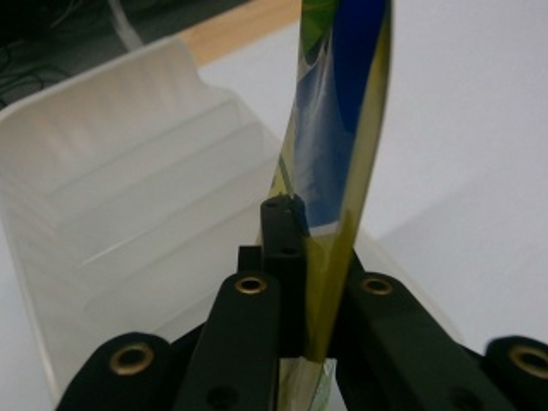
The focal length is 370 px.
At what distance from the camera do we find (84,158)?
0.230 metres

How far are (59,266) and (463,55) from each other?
0.356m

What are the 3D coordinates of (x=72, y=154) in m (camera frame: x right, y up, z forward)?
(-0.126, 0.031, 0.225)

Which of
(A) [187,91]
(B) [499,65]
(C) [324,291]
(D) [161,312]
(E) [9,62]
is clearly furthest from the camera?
(E) [9,62]

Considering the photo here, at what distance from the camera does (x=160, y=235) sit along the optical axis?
0.692 ft

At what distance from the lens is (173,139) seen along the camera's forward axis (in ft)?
0.711

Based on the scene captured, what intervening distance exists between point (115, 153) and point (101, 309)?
0.339 feet

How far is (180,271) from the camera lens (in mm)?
214

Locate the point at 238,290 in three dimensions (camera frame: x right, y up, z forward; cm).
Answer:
(-0.7, -1.6, 7.1)

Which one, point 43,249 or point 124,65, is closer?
point 43,249

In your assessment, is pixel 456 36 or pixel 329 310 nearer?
pixel 329 310

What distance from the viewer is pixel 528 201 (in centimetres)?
25.6

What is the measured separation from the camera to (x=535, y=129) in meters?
0.289

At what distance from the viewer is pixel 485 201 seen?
0.257m

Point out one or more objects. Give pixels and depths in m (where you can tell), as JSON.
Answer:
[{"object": "translucent white plastic container", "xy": [105, 197], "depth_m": 0.198}, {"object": "pouch", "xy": [338, 146]}]

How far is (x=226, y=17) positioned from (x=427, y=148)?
0.903 ft

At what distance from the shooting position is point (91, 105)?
0.703 feet

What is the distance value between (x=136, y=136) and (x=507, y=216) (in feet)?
0.820
